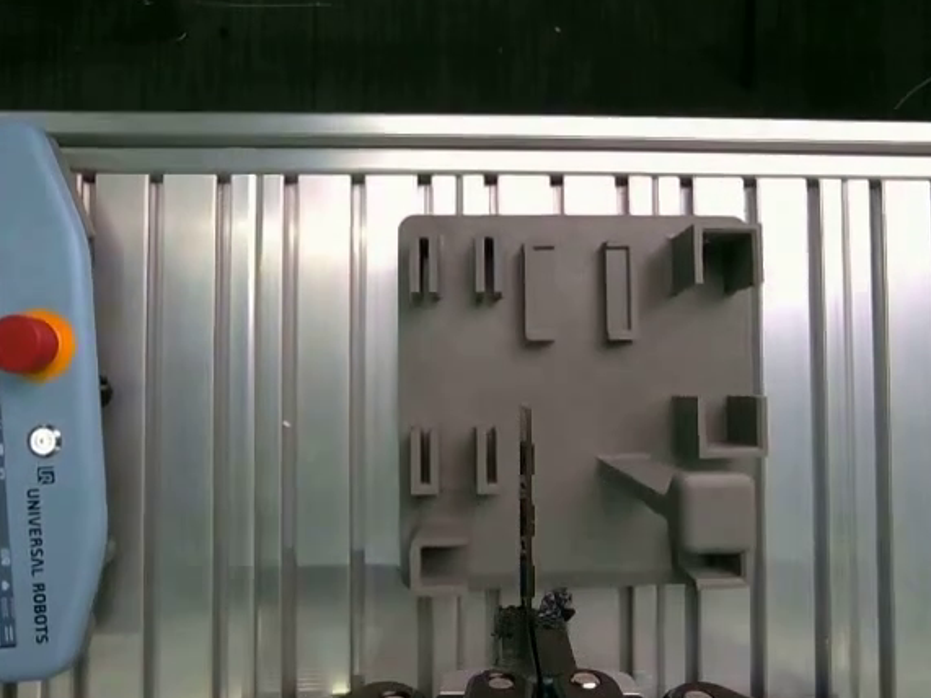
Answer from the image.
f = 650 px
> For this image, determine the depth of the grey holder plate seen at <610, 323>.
369 millimetres.
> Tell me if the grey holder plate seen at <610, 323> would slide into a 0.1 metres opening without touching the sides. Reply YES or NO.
NO.
